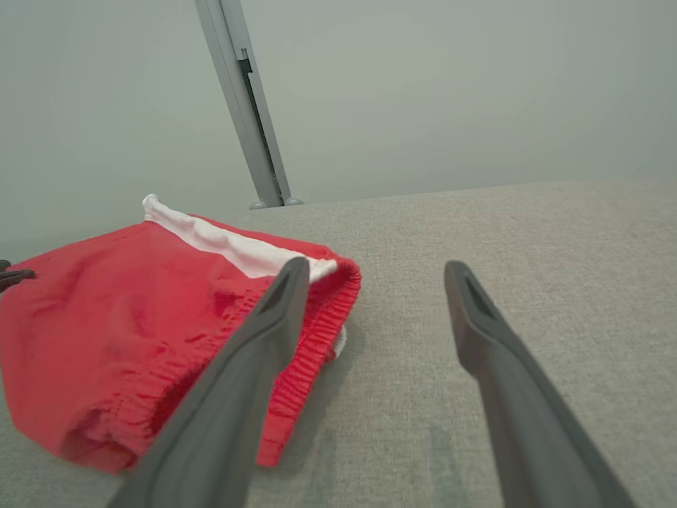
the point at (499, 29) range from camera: 47 cm
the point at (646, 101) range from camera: 49 cm
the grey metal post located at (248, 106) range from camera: 59 cm
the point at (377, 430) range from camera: 15 cm
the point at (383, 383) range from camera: 17 cm
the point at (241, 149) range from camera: 63 cm
